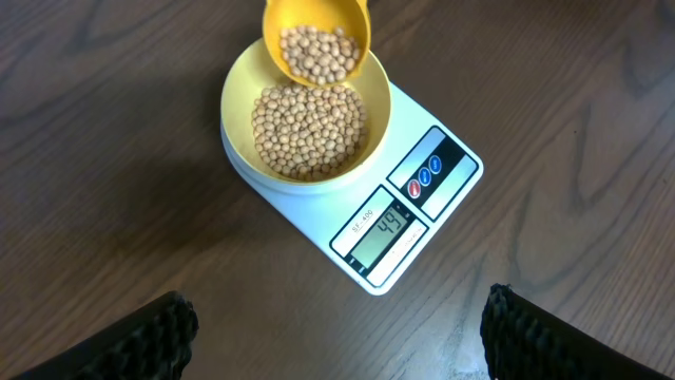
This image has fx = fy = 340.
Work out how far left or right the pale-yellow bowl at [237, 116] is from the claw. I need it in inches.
3.0in left
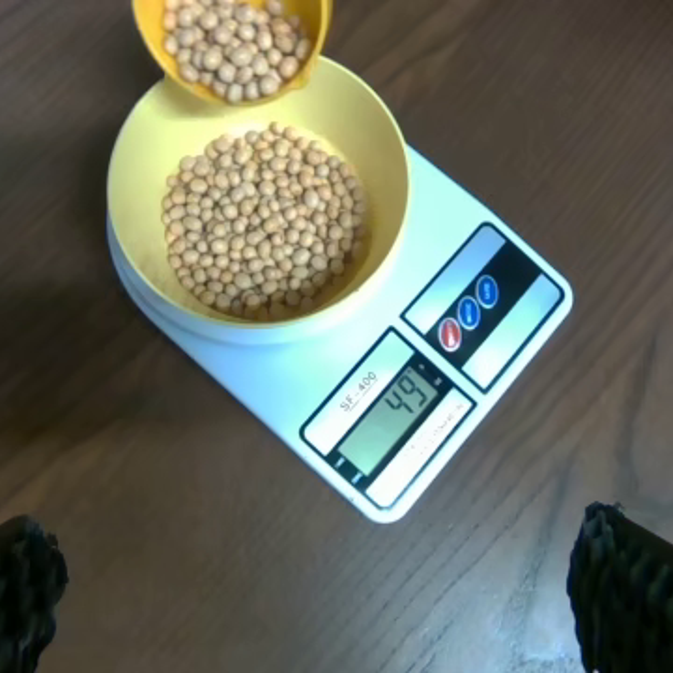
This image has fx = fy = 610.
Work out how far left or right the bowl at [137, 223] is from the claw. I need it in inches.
3.0in left
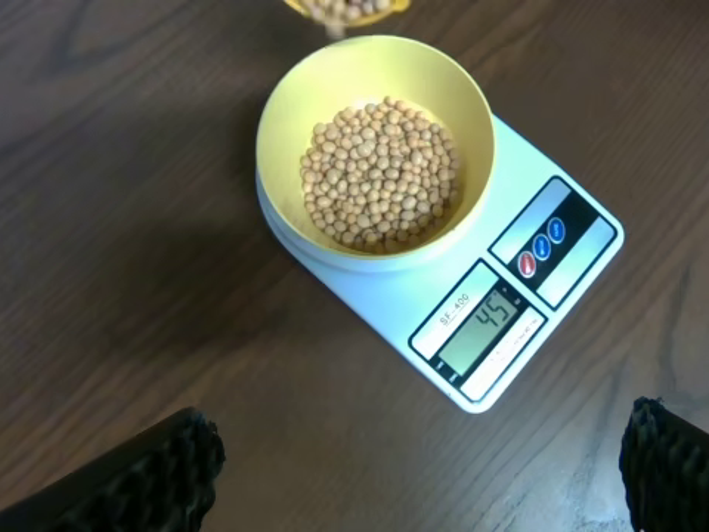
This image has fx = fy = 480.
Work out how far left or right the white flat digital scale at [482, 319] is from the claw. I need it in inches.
1.4in right
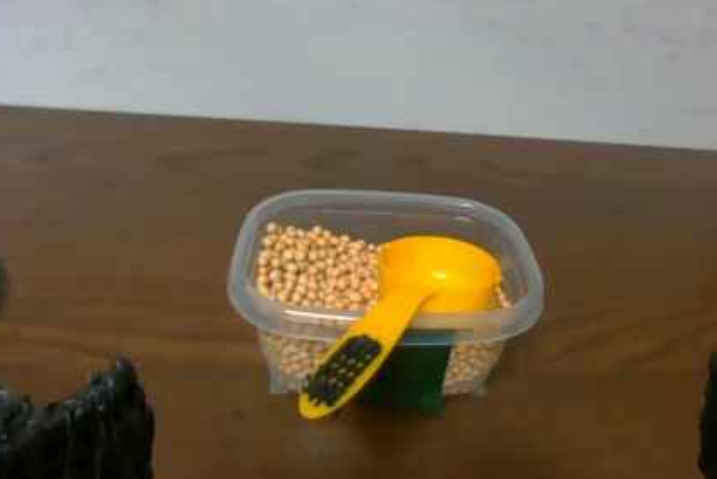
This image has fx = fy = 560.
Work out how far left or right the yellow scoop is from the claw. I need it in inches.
0.2in left
